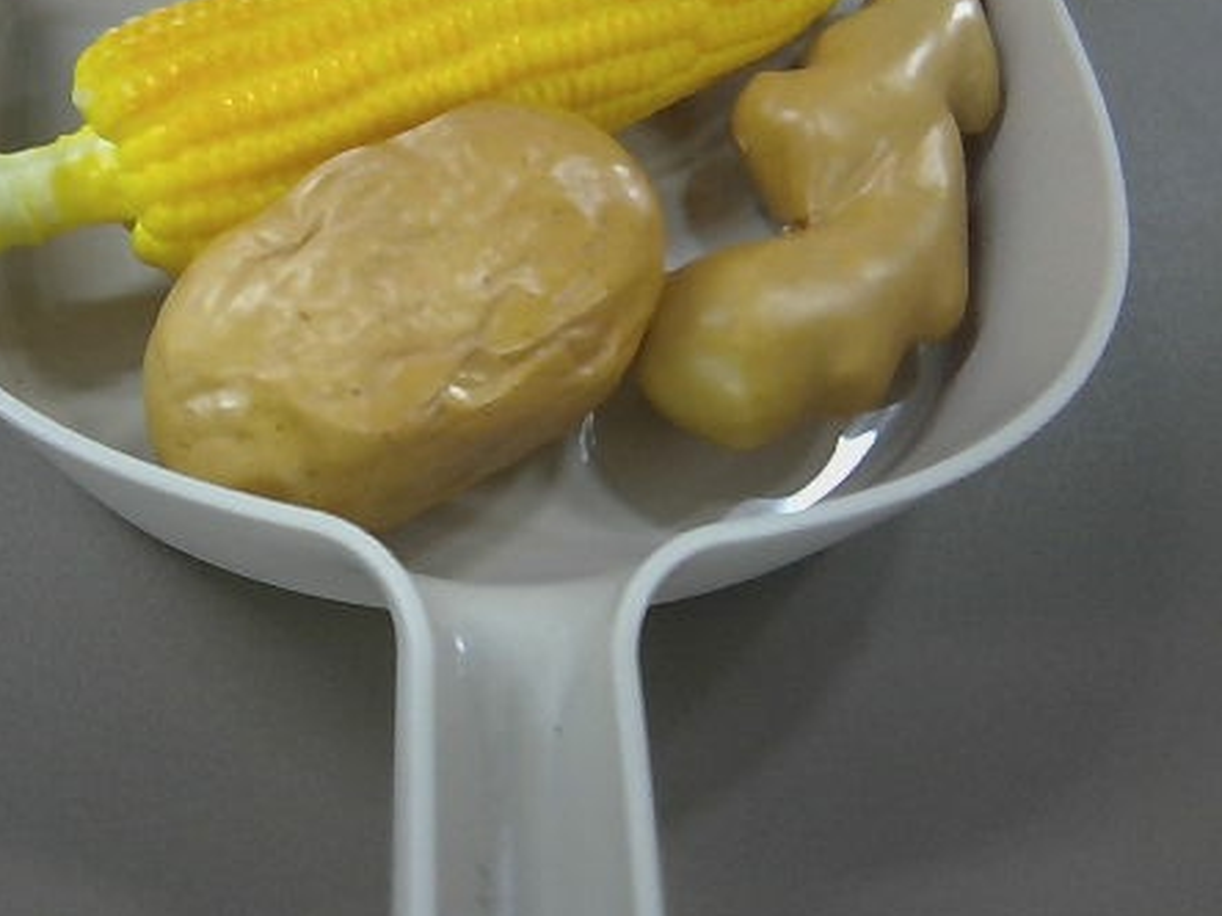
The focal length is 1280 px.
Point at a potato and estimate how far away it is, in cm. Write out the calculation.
Position in the image: (426, 313)
Edge pixels: (319, 170), (490, 472)
Size in the image = √((490 − 319)² + (472 − 170)²) = 347 px
True size ≈ 5.6 cm
Distance = focal length × true size ÷ size in the image = 1280 × 5.6 ÷ 347 = 20.7 cm
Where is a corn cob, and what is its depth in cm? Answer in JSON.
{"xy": [599, 4], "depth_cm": 23.2}
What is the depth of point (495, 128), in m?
0.212
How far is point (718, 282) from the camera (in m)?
0.225
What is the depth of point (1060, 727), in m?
0.228
